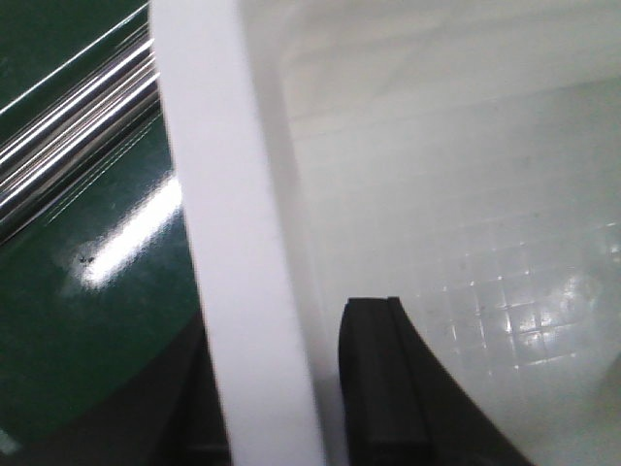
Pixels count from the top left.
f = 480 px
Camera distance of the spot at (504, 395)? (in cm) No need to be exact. Roughly 30 centimeters
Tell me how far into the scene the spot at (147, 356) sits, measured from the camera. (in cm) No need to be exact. Roughly 38 centimeters
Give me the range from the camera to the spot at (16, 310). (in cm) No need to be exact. Roughly 40 centimeters
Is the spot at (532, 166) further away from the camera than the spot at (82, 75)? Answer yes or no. No
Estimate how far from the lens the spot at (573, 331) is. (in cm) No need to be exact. Roughly 30 centimeters
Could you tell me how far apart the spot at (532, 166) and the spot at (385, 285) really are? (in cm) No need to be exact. Roughly 12 centimeters
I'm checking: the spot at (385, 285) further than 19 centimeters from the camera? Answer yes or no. Yes
